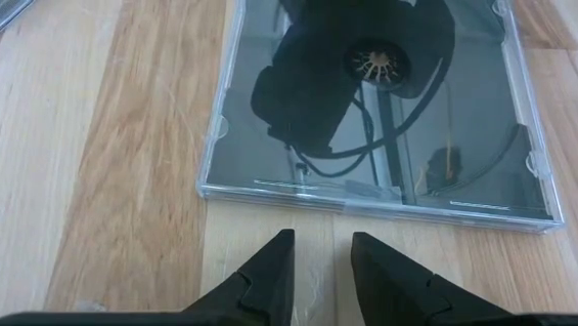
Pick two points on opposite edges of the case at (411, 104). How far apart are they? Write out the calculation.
Actual span ≈ 12.5 cm
Edges: (219, 86), (538, 117)
Span in the image = √((538 - 219)² + (117 - 86)²) = 321 px
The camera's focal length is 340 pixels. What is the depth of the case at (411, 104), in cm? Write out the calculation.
Distance = focal length · actual span / span in the image = 340 · 12.5 / 321 = 13.2 cm
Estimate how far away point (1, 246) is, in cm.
9.8
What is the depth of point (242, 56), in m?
0.13
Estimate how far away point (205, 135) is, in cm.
11.7
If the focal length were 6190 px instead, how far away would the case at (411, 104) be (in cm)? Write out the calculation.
Distance = focal length · actual span / span in the image = 6190 · 12.5 / 321 = 241.0 cm
